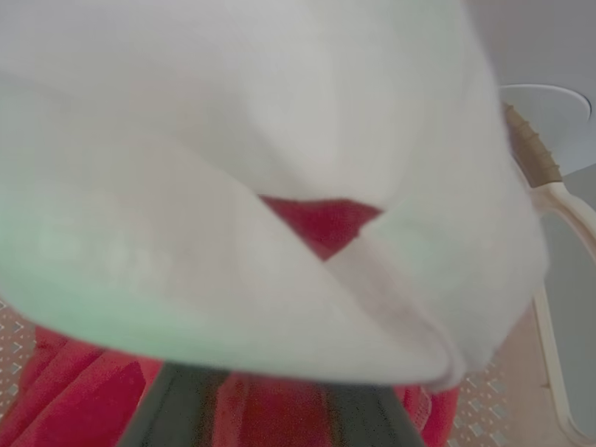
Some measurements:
Q: Can you tell how far the spot at pixel (563, 35) is from the camera?
A: 13.1 cm.
Q: Can you tell how far the spot at pixel (548, 45) is from the camera?
A: 13.6 cm.
Q: Can you tell how far the spot at pixel (532, 105) is from the camera?
A: 17.8 cm.
Q: Can you tell how far the spot at pixel (591, 282) is from the camera?
A: 31.2 cm.
